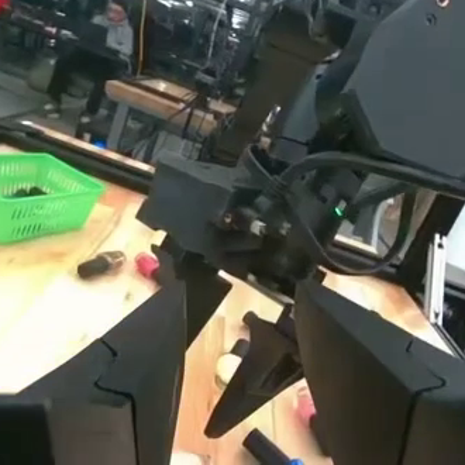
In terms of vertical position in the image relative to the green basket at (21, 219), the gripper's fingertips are further down.
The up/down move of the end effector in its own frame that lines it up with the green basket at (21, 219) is 0.11 m down.
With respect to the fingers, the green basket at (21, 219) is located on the left.
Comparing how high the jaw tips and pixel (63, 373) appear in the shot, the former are higher.
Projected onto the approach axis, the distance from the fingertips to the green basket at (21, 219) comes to 0.34 m.
